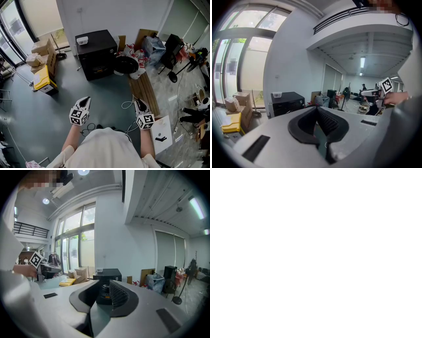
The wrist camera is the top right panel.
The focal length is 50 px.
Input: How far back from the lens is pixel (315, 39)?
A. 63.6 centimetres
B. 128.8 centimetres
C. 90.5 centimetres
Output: B
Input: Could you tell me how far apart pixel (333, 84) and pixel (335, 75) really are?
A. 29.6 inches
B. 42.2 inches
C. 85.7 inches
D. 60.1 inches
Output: A
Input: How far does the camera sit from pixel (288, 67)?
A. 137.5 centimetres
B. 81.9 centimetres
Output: A
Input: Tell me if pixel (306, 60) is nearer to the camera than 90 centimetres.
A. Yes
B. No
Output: B
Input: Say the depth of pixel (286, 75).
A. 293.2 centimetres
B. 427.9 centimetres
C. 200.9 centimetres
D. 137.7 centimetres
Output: D
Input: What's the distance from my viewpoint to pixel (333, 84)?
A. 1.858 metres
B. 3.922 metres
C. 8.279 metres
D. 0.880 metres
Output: B
